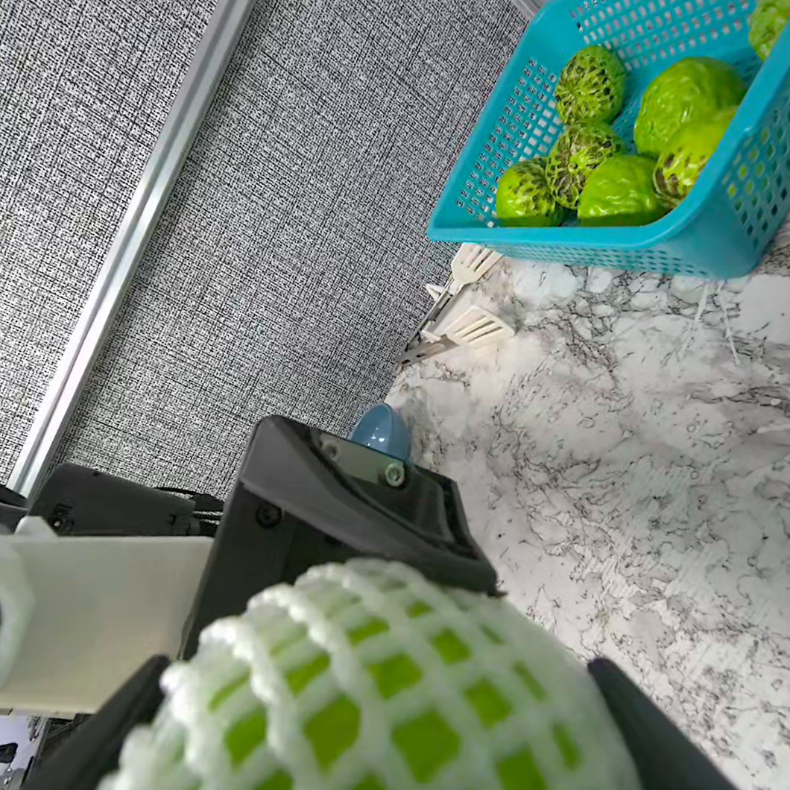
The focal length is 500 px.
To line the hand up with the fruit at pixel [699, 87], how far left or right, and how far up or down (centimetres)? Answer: right 22.2 cm; up 12.0 cm
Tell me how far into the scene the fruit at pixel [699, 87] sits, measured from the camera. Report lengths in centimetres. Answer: 36.3 cm
